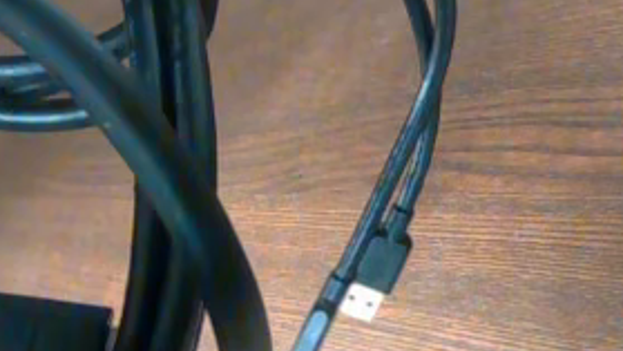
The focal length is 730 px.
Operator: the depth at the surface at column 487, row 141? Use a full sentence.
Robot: Along the camera's viewing axis, the surface at column 487, row 141 is 30.4cm out.
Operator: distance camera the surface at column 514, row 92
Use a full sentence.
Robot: The camera is separated from the surface at column 514, row 92 by 30.0cm.
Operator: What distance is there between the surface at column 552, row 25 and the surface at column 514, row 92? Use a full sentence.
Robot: Measured in 3D, the distance from the surface at column 552, row 25 to the surface at column 514, row 92 is 3.3cm.
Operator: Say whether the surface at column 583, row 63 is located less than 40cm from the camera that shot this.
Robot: yes
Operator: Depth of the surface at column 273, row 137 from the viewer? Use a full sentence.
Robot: The surface at column 273, row 137 appears at a camera distance of 42.4cm.
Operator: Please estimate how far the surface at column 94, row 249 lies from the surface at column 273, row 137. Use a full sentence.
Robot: Measured point to point, the surface at column 94, row 249 and the surface at column 273, row 137 are 19.0cm apart.
